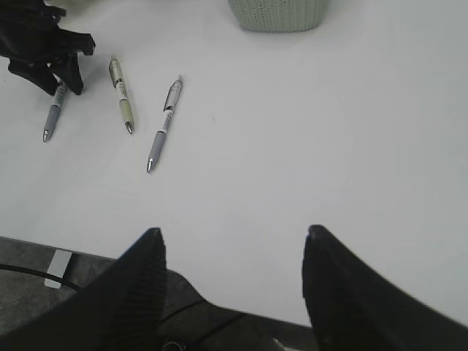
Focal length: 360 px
Which way in the onboard image, up or down, gets the tool pointing at the pen holder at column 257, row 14?
=> up
Left of the end effector or right of it, where's the pen holder?
=> right
How far ahead of your fingertips is the pen holder, counting only the way the gripper faces, in centimeters?
=> 41.9cm
